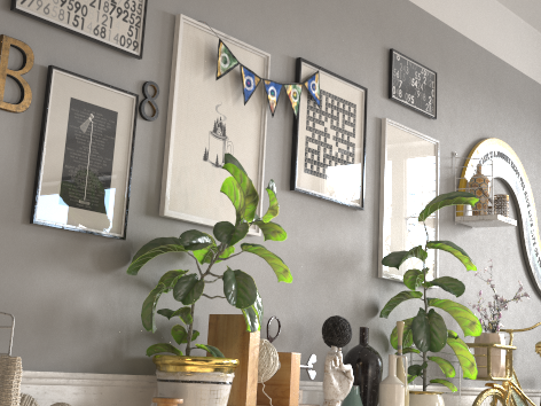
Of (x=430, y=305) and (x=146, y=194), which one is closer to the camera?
(x=146, y=194)

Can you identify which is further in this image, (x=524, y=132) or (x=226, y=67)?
(x=524, y=132)

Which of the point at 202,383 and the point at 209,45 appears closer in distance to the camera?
the point at 202,383

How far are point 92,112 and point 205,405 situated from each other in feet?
3.48

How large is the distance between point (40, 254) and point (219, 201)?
0.90 meters

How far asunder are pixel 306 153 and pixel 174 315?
1.29 m

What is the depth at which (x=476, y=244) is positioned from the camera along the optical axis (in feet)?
19.4

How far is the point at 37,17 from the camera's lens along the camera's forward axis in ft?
10.9

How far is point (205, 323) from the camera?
3978 millimetres

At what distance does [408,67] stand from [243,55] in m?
1.43

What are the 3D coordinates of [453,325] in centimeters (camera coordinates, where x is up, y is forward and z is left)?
(-66, 561, -100)

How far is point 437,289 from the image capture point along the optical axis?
5.49m

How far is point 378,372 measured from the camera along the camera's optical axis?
4.60 meters

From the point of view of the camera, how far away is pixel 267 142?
14.3 feet

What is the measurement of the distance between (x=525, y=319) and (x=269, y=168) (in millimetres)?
2730

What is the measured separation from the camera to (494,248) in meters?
6.11

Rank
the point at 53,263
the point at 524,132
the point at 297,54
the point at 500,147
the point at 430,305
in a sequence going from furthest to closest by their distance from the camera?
the point at 524,132, the point at 500,147, the point at 430,305, the point at 297,54, the point at 53,263

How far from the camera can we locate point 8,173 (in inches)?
128

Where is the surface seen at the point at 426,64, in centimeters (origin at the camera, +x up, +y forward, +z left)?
(77, 558, -87)

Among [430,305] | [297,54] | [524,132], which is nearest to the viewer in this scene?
[297,54]

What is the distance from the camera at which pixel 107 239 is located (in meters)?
3.58

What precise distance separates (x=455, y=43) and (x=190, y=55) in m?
2.42

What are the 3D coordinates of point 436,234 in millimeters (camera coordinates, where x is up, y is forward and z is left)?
(-167, 5476, -891)
